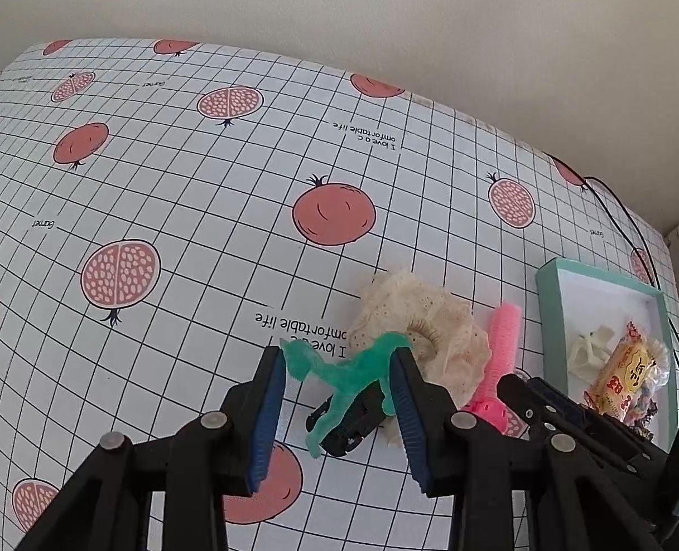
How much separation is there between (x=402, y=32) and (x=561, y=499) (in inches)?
19.43

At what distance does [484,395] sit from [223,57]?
46.4cm

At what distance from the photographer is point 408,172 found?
0.319 metres

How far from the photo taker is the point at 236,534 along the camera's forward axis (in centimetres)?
17.0

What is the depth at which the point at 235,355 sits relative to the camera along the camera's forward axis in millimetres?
222

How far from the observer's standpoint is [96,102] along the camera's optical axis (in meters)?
0.298

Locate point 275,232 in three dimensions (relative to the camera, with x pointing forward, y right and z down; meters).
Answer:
(0.266, -0.051, -0.034)

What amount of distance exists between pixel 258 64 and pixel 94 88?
0.223 m

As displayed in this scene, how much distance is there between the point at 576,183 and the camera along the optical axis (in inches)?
14.88

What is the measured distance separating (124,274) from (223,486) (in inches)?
8.76

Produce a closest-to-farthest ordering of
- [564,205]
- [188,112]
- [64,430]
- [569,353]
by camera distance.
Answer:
[64,430] < [569,353] < [188,112] < [564,205]

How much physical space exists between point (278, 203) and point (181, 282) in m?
0.102

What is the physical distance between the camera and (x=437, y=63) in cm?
39.7

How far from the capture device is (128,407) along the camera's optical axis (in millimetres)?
191

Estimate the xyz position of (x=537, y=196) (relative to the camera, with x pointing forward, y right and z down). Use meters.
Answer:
(0.346, 0.232, -0.091)

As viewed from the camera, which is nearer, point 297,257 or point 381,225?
point 297,257

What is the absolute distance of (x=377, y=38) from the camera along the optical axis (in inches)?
15.24

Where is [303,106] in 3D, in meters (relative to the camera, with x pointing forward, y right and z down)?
(0.336, -0.038, -0.183)

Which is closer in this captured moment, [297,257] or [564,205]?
[297,257]

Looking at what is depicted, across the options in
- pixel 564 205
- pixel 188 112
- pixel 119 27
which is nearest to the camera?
pixel 188 112

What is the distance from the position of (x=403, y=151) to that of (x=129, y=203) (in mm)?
268

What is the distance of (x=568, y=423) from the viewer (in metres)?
0.150
